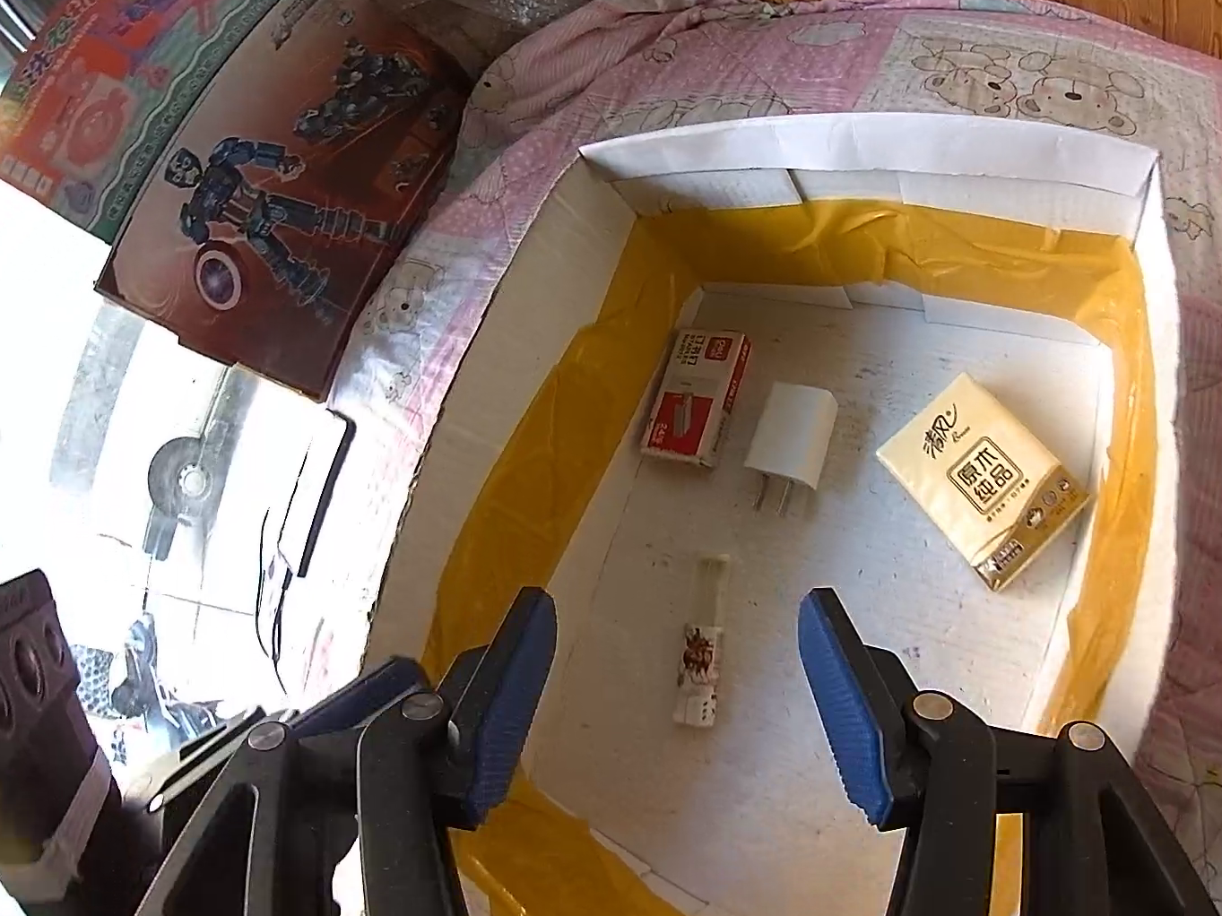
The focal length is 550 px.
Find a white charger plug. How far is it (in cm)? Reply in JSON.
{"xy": [789, 436], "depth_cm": 23.6}
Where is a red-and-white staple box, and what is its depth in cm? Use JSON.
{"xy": [695, 401], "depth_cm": 27.1}
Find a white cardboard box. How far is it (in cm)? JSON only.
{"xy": [856, 150], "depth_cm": 15.4}
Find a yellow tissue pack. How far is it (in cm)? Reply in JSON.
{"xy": [982, 477], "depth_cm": 18.3}
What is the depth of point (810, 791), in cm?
19.8
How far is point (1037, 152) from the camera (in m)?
0.118
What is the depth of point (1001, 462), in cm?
18.1
